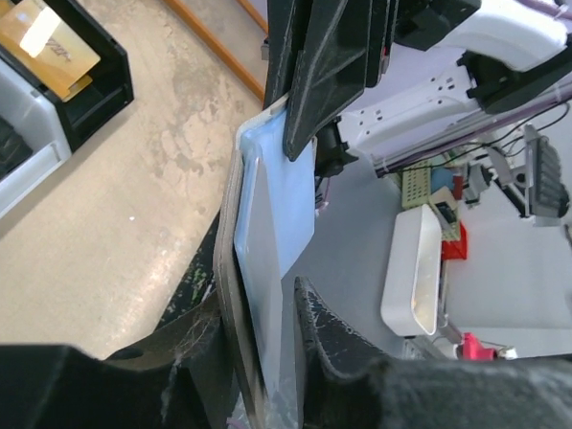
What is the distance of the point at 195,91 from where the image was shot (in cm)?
60.6

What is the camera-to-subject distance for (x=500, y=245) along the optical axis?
10.144ft

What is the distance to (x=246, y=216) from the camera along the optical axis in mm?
123

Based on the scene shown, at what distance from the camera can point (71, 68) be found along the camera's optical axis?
1.387 ft

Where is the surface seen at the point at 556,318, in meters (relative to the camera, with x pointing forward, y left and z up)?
(2.425, -1.800, -0.693)

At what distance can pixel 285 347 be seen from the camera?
1.889 ft

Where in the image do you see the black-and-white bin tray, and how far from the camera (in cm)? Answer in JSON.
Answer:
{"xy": [112, 80], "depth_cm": 45.6}

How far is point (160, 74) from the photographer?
563mm

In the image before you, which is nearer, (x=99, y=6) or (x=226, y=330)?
(x=226, y=330)

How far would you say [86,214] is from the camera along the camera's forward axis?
16.76 inches

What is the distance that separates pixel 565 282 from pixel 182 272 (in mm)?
2953

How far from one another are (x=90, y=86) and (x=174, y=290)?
0.28 m

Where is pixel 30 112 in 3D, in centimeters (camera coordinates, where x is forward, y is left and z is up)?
(35.4, 24.3, 9.7)

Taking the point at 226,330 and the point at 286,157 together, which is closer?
the point at 226,330

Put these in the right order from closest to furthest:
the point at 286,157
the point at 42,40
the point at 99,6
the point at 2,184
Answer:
the point at 286,157 → the point at 2,184 → the point at 42,40 → the point at 99,6

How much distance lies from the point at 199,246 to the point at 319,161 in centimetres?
25.0

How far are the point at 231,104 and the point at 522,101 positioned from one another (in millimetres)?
443

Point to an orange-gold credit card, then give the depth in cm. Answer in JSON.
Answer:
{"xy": [43, 42], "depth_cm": 40.9}

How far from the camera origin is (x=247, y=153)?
0.14m
